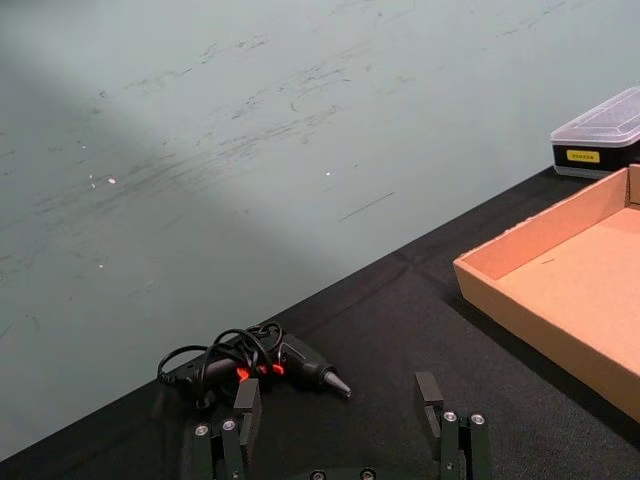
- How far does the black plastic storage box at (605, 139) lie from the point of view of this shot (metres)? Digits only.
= 0.408
